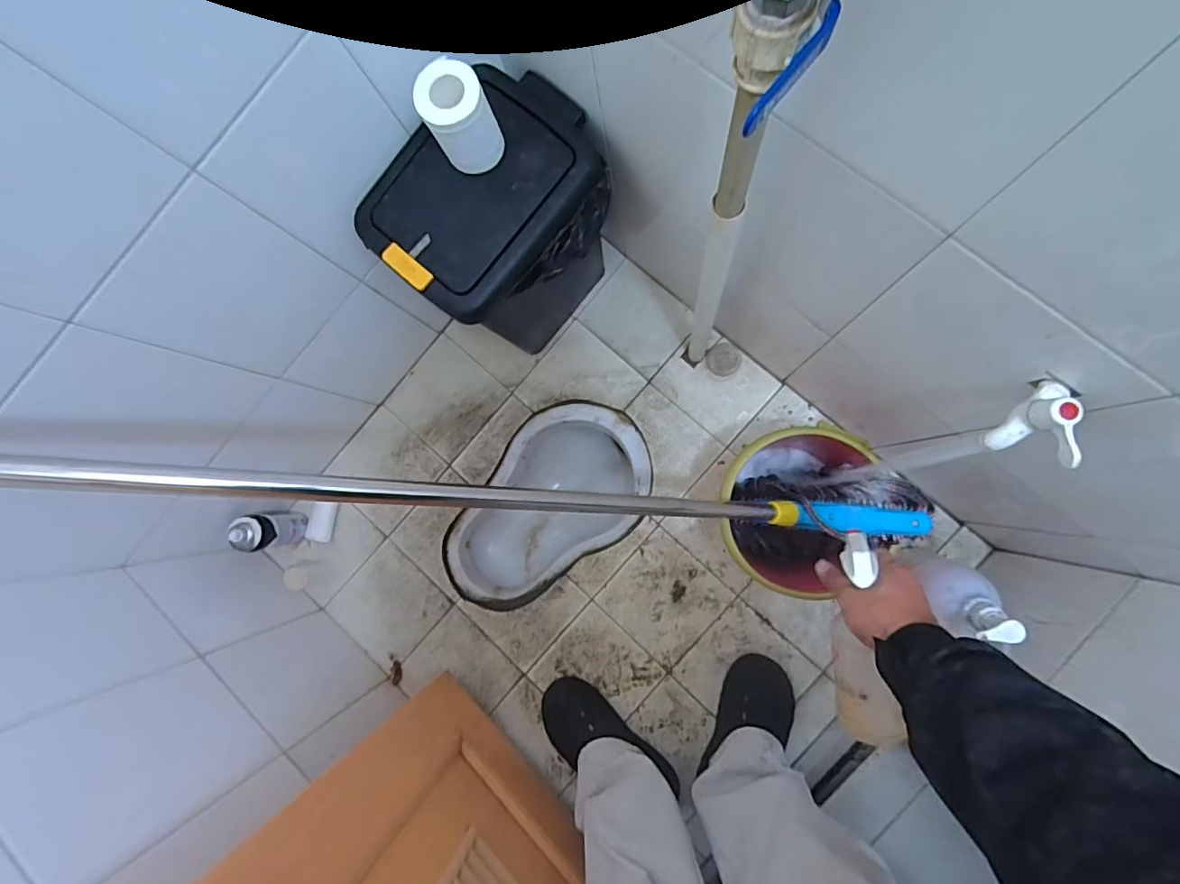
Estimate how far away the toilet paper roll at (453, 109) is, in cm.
61.7
